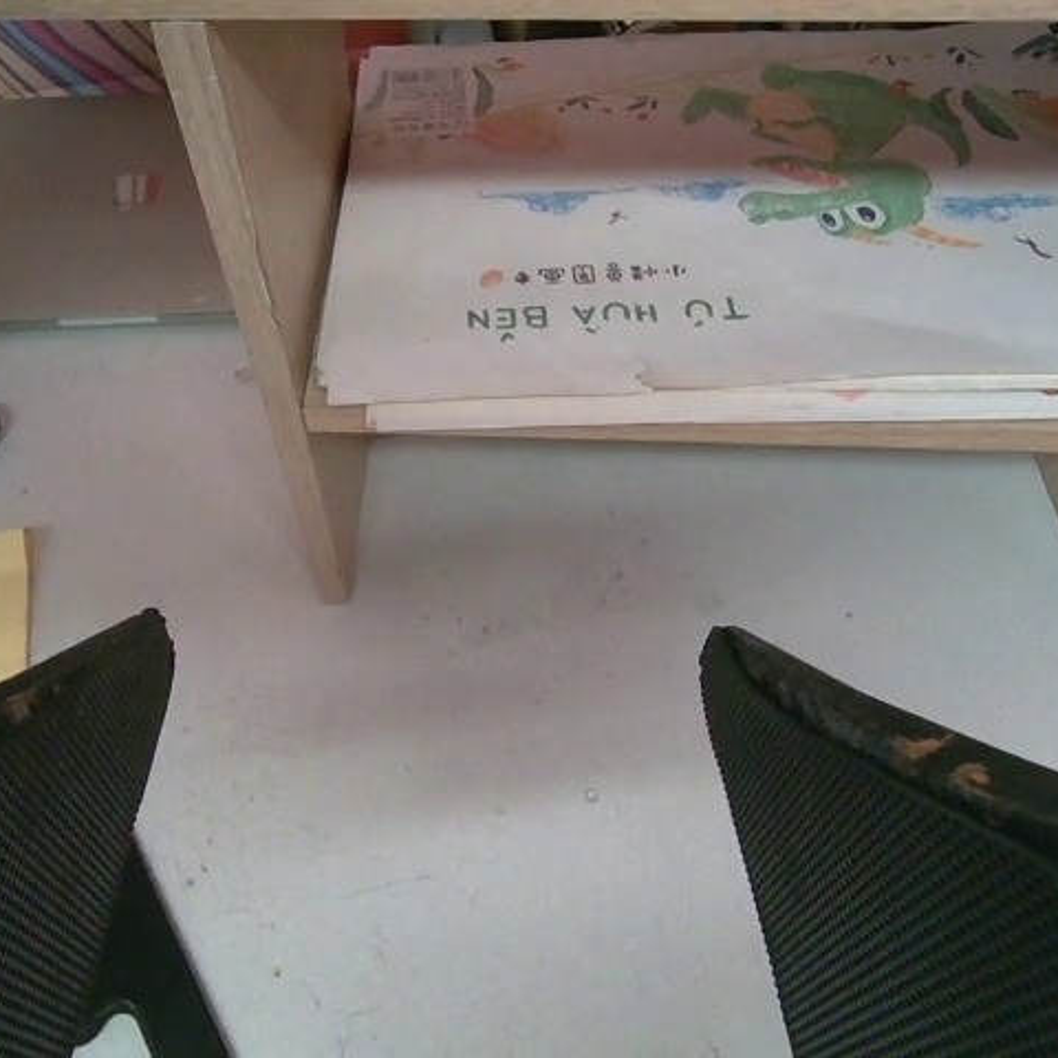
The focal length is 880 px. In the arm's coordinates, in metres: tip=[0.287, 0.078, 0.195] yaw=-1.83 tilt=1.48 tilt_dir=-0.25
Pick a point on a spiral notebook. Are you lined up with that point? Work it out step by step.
Spiral notebook: at (807, 221)
Spot straight below the gripper: (462, 893)
Error right in the picture ≈ 0.115 m
Error up in the picture ≈ 0.175 m
Picture right, in the arm's axes = (cos(yaw), sin(yaw)) = (cos(-1.83), sin(-1.83)) = (-0.256, -0.967)
Picture up, in the arm's axes = (-sin(yaw), cos(yaw)) = (0.967, -0.256)
Move = error right × picture right + error up × picture up = 0.115 × (-0.256, -0.967) + 0.175 × (0.967, -0.256) = (0.140, -0.156) m
Goal = tip + move = (0.287, 0.078) + (0.140, -0.156) = (0.427, -0.078) m
Distance to move = √(0.140² + (-0.156)²) = 0.210 m
Lined up (within 0.02 m)? 0.210 ≥ 0.02, so no
